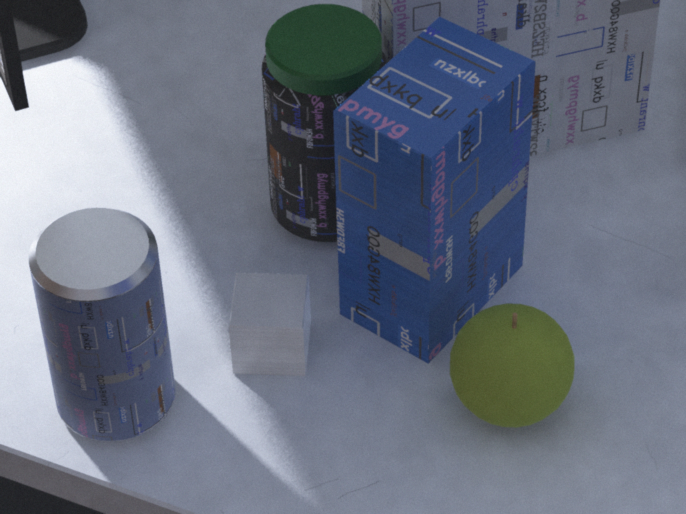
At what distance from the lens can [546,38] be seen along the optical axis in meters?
1.180

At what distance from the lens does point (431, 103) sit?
1.047 meters

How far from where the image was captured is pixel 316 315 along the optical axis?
116.2 cm

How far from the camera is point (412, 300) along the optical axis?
1.106 meters

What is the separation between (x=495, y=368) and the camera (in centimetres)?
106.1

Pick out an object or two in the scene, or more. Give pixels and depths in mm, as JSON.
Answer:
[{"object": "box", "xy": [432, 186], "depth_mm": 1034}]

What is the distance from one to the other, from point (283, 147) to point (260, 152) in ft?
0.350

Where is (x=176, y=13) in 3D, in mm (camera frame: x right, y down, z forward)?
(-111, -163, 1350)

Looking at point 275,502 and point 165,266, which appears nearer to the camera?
point 275,502

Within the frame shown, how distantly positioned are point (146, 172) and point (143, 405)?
8.26 inches

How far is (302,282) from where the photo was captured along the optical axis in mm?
1124

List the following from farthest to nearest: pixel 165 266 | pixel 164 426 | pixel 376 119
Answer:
pixel 165 266
pixel 164 426
pixel 376 119

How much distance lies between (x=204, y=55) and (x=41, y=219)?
0.175 meters

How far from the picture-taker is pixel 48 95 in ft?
4.253

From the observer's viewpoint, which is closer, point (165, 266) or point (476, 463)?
point (476, 463)

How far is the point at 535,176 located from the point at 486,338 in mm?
196

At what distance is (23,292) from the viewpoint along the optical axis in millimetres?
1179

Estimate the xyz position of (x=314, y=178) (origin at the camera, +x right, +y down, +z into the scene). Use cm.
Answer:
(-1.6, -4.5, 115.6)
